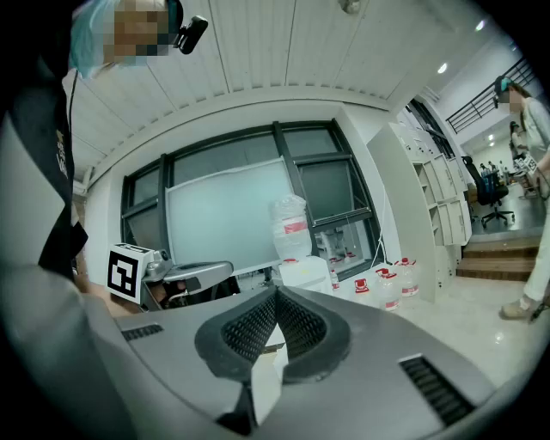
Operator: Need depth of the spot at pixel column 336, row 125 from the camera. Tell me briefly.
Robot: Looks like 1.7 meters.
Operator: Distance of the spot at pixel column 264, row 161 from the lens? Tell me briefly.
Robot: 1.7 meters.
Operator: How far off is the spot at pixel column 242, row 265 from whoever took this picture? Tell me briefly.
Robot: Close to 1.4 meters.
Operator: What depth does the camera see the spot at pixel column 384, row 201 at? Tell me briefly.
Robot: That's 1.3 meters.
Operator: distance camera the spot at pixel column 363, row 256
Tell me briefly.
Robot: Depth: 1.8 meters.
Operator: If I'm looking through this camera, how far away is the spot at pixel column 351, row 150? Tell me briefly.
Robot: It's roughly 1.6 meters from the lens.
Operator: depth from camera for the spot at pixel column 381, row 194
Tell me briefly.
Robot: Maybe 1.3 meters.
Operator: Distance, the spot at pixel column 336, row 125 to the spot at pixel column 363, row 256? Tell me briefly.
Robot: Best guess: 2.1 meters.
